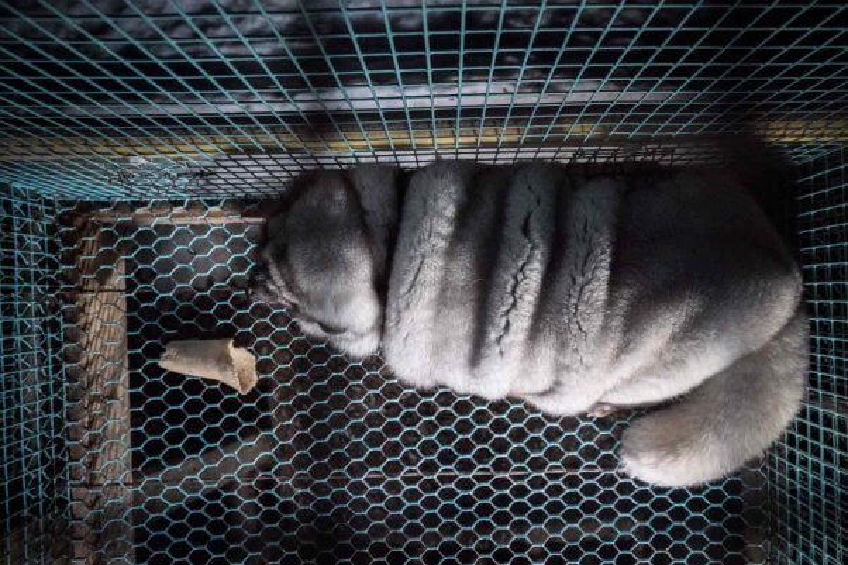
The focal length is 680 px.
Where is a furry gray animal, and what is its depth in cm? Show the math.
Pixel: (561, 297)
Opposite edges: (269, 230), (806, 357)
Apparent span = √((806 - 269)² + (357 - 230)²) = 552 px
Actual span ≈ 68.0 cm
Depth = focal length × actual span / apparent span = 680 × 68.0 / 552 = 83.8 cm
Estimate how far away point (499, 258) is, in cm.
83.1
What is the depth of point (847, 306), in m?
1.168
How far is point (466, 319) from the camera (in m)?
0.847
